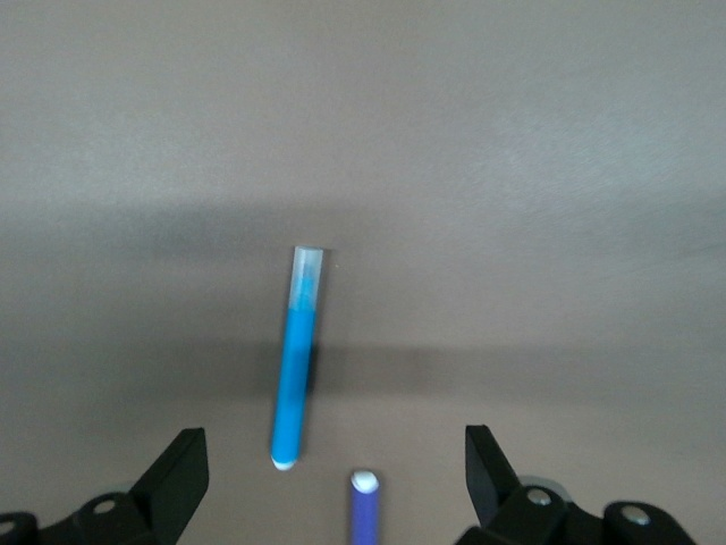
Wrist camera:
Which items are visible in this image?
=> The image shows a bright blue marker-like stick, a partly visible purple-blue stick with a white end, and two black gripper fingers over a plain grey surface.
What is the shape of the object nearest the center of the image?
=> It is long, slender and roughly cylindrical.
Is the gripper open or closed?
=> The gripper is open.
lateral offset of the blue marker @ (296, 363) from the gripper fingers, in mm? Leave out the unit. Count right as positive.
=> -27
